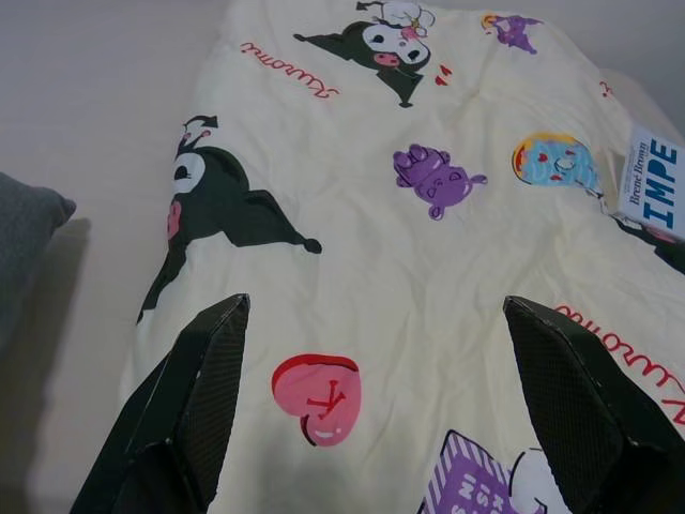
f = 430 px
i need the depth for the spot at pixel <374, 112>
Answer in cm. Roughly 59.9 centimeters.
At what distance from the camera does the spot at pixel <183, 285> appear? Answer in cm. Depth: 37.6 centimeters.
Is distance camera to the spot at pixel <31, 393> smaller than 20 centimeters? nope
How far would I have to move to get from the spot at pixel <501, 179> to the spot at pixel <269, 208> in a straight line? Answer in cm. About 30.5 centimeters, straight-line.
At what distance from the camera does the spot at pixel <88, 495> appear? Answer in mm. 60 millimeters from the camera.
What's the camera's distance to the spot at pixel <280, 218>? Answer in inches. It's roughly 17.6 inches from the lens.
